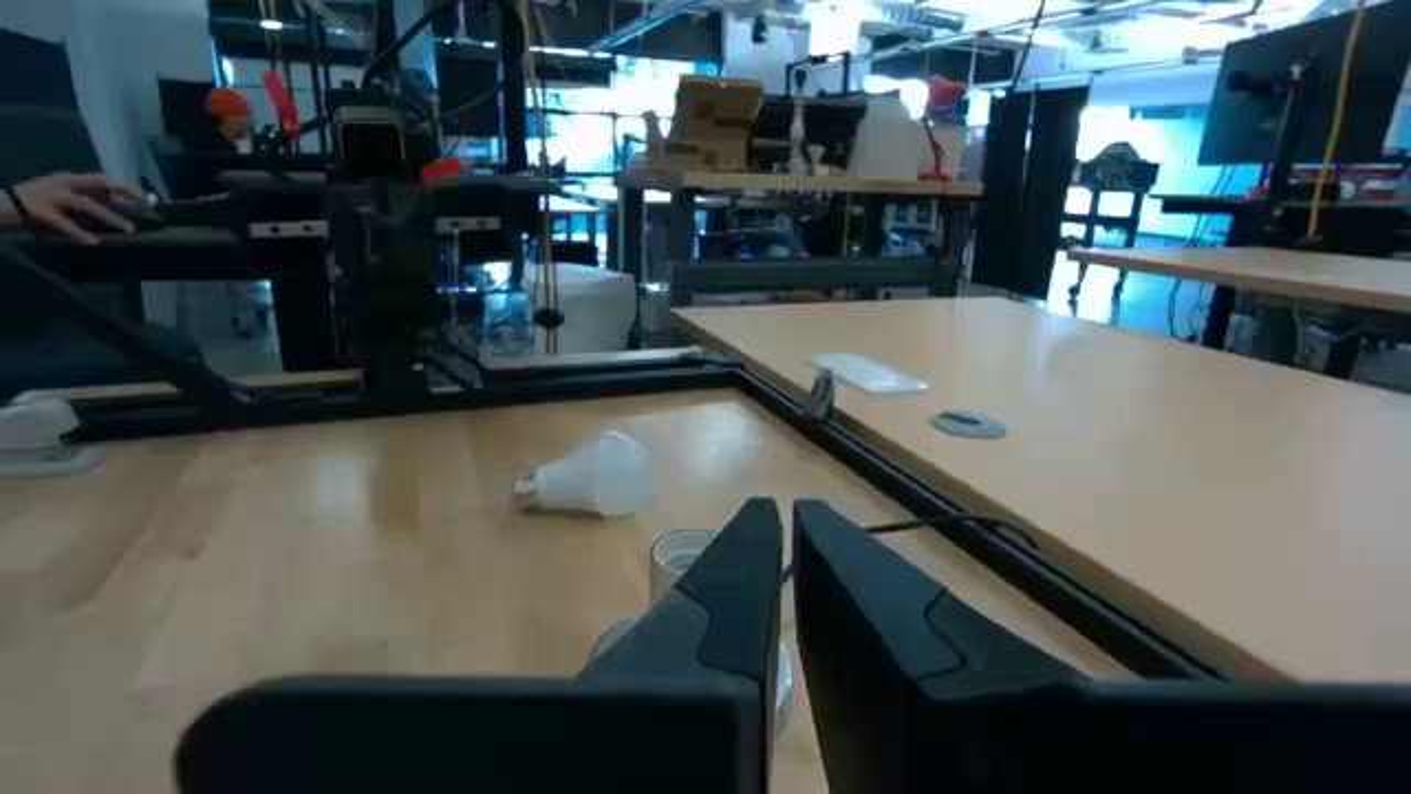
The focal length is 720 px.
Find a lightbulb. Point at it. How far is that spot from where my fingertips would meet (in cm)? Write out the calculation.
Where the fingertips would meet: at (782, 522), depth ≈ 10.9 cm
Lightbulb: at (600, 481), depth ≈ 50.2 cm
Ahead = object depth - fingertip depth = 50.2 - 10.9 = 39.3 cm
Right of the fingertips ≈ -8.9 cm
Down from the fingertips ≈ 3.9 cm
Straight-line distance = √(ahead² + right² + down²) = √(39.3² + (-8.9)² + 3.9²) = 40.5 cm
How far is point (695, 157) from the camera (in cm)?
232.4
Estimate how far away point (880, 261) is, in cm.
259.5
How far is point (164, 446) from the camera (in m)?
0.610
